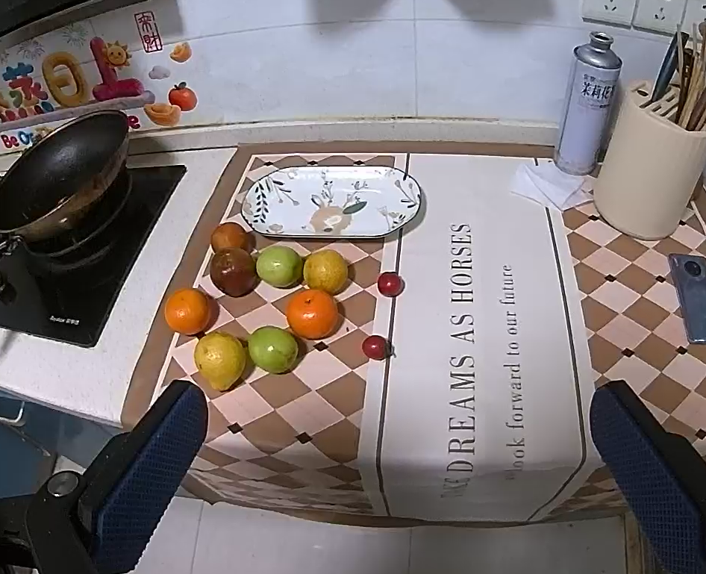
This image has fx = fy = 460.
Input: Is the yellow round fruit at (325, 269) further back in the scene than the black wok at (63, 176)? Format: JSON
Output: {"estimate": false}
